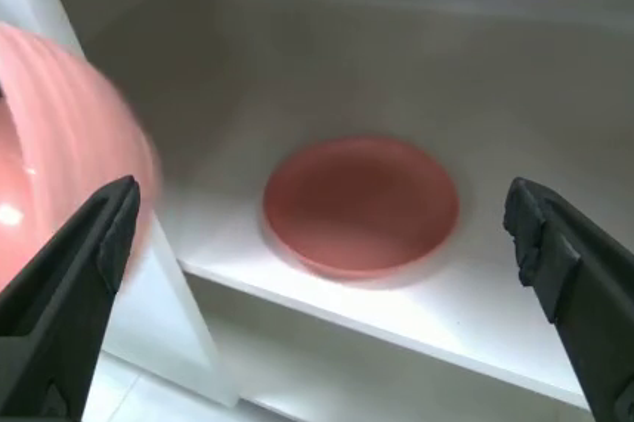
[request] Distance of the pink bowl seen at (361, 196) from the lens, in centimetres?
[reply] 40.4
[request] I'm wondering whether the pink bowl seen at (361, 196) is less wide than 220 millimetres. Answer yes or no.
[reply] yes
